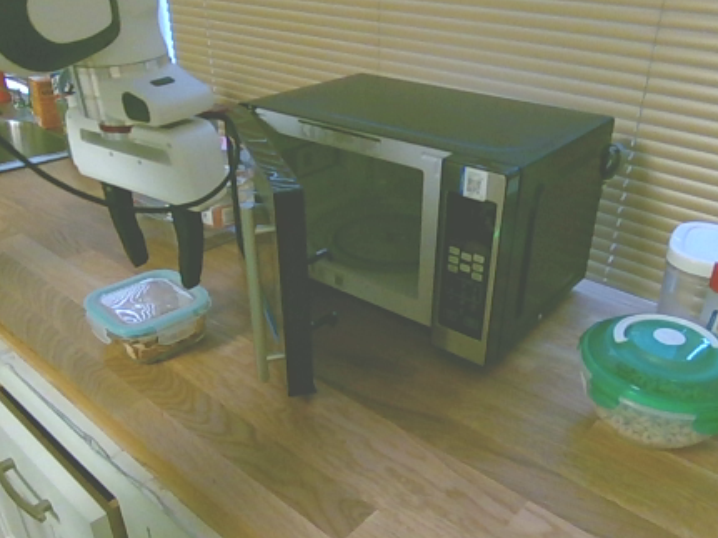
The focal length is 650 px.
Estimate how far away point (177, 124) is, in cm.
55.8
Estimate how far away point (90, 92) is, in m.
0.56
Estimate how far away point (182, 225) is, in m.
0.62
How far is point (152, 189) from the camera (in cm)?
61.4
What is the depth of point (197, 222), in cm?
63.3
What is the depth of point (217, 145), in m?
0.58
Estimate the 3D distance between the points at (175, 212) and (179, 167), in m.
0.06
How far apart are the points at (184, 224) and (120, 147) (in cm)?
9.5
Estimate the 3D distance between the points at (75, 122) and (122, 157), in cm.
7.1
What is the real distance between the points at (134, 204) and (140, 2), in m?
0.21
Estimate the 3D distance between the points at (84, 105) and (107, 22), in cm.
10.2
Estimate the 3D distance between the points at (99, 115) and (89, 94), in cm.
1.9
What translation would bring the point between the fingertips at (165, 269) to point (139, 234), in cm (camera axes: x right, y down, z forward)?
-3.1, -3.8, 0.8
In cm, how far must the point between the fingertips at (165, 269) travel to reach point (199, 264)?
5.4
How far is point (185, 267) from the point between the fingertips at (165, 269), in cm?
5.5
